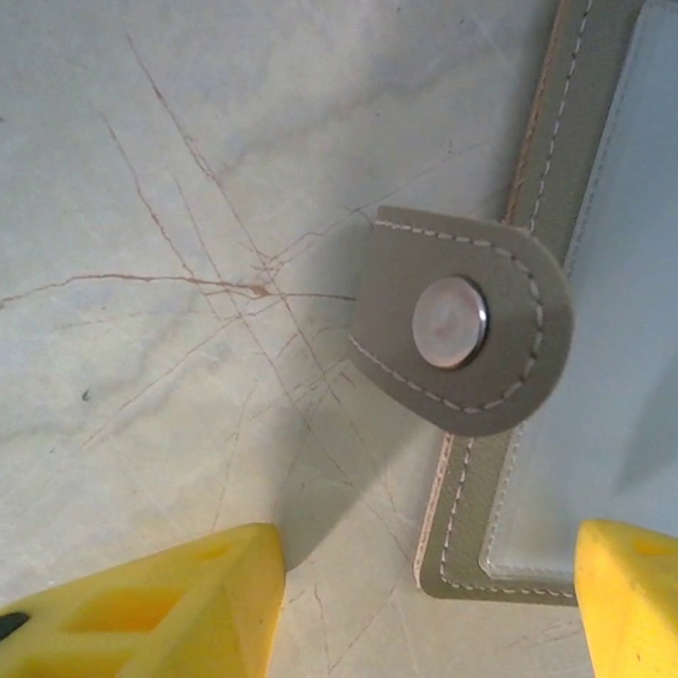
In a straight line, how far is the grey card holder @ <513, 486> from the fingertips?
Approximately 0.7 inches
